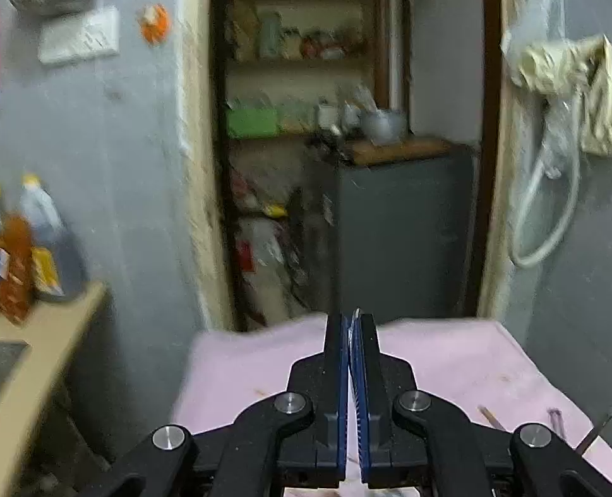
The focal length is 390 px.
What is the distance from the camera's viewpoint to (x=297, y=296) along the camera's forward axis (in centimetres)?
186.5

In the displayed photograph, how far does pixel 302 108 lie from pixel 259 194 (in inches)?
20.09

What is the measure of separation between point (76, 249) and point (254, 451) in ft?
2.687

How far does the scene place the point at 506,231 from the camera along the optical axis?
2.851 feet

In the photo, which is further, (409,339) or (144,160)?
(144,160)

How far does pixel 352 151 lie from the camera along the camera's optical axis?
4.132 feet

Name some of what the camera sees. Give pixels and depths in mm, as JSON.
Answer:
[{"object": "open doorway", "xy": [355, 101], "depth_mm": 1899}, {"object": "pink floral cloth", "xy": [454, 354], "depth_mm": 524}, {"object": "hose", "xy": [575, 114], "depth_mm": 599}]

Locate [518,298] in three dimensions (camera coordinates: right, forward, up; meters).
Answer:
(0.574, 0.943, -0.144)

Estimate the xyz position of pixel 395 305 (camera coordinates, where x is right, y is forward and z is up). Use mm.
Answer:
(309, 1330, -202)

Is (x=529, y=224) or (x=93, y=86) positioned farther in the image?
(x=529, y=224)

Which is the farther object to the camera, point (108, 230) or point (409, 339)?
point (108, 230)

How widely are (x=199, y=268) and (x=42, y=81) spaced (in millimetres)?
517

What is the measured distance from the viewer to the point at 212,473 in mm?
67

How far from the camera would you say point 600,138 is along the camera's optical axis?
55.5 centimetres

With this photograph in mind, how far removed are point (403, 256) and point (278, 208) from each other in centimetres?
88.3

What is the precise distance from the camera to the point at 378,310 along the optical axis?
52.11 inches

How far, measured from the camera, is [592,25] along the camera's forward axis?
1.875ft

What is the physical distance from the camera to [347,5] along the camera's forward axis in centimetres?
181.3
